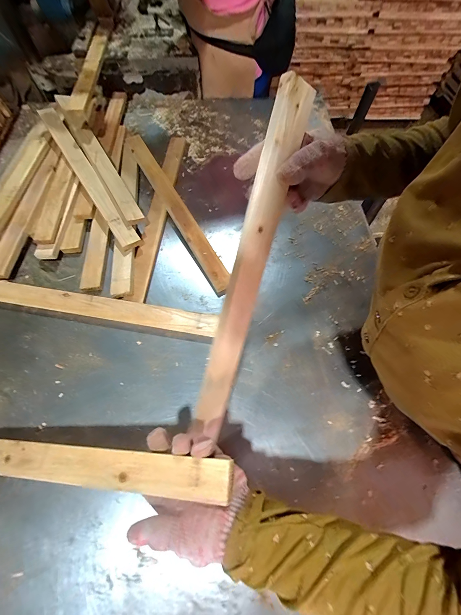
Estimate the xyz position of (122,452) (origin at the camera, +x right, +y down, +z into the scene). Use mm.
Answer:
(-126, 169, 310)

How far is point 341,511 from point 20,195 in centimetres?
87.4

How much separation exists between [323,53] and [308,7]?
0.691ft

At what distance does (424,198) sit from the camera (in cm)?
21.7

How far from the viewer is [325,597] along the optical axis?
0.699ft

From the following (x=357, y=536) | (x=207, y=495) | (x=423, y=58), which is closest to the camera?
(x=357, y=536)

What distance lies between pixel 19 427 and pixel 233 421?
0.343 metres

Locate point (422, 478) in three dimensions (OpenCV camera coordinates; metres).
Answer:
(0.287, 0.255, 0.398)

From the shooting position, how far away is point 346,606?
0.673 feet

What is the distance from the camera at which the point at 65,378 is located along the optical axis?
1.509 feet

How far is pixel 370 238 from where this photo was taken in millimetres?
593

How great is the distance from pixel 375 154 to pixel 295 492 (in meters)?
0.464

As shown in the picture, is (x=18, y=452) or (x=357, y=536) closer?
(x=357, y=536)

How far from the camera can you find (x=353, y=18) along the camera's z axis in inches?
49.20

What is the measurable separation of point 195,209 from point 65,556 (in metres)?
0.649

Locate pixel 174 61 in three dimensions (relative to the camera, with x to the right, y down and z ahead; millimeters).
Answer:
(-164, -712, 771)

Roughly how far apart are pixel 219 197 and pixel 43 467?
0.603m

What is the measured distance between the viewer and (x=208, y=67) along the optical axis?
755 mm

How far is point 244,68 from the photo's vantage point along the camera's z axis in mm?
842

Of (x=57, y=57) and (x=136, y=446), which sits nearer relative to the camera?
(x=136, y=446)

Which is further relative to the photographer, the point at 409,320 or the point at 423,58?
the point at 423,58

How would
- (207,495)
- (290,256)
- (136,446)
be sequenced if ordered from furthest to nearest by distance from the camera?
(290,256)
(136,446)
(207,495)

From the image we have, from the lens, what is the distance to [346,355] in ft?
1.576
